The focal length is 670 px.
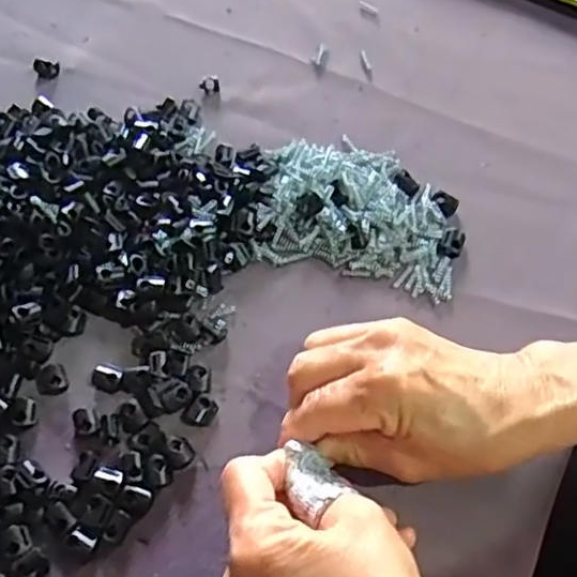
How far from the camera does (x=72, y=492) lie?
0.316 meters

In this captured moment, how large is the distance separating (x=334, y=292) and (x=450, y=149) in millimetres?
121

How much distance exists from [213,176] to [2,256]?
12.2cm

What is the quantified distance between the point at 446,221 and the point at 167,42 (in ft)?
0.743

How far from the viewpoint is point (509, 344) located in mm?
351

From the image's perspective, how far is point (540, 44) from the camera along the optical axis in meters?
0.439

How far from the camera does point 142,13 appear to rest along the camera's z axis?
0.462 meters

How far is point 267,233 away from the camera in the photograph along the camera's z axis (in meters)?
0.374

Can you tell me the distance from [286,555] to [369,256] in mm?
176

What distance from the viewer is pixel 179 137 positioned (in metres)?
0.406

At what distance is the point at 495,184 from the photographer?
39.4 cm

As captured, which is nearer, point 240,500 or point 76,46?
point 240,500

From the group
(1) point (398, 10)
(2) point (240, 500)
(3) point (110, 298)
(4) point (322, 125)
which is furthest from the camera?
(1) point (398, 10)

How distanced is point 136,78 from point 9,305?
17.6 cm

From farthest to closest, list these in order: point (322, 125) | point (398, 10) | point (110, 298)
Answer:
1. point (398, 10)
2. point (322, 125)
3. point (110, 298)

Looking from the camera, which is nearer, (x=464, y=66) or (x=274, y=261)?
(x=274, y=261)

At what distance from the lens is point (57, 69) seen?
0.439 m

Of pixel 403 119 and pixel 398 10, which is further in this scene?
pixel 398 10

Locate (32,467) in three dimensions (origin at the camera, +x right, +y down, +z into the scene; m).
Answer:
(-0.124, 0.087, 0.325)

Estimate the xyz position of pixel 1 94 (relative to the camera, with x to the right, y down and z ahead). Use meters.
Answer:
(-0.183, -0.124, 0.429)

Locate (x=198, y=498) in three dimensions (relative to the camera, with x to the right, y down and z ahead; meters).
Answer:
(-0.043, 0.100, 0.319)

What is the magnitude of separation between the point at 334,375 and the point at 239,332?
0.079m

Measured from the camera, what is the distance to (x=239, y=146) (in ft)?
1.330
